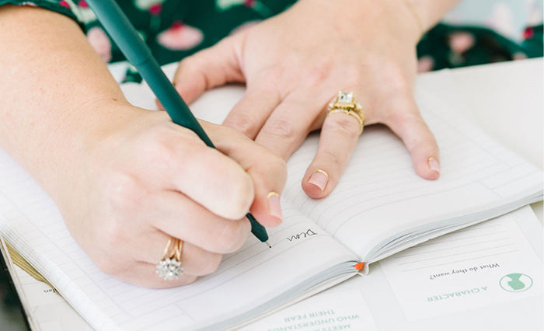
- Check the photo: how much farther is the stacked gold ring near (347,107) than the pen barrel near (171,99), in inches?
= 5.3
- Say whether the diamond engagement ring near (171,260) is located less than 8in from the camera that shot this.
= no
- How far back from the lens is the point at (374,32), in inches?
= 22.4
- What's the distance from my viewpoint to the point at (266,275), in inches?
= 16.2
- Can you tell if the point at (406,185) is more than 10in away from the camera?
= yes
